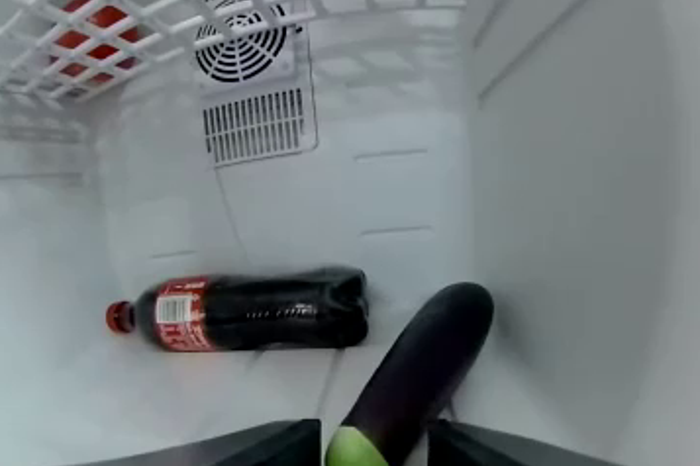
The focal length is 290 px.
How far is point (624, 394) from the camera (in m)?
0.07
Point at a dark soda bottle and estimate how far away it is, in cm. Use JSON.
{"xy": [318, 306], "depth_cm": 19.2}
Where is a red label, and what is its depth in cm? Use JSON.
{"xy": [179, 300], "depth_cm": 19.6}
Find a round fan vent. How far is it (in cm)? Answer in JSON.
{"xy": [240, 59], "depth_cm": 19.0}
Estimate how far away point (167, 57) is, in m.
0.18
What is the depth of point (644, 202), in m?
0.06
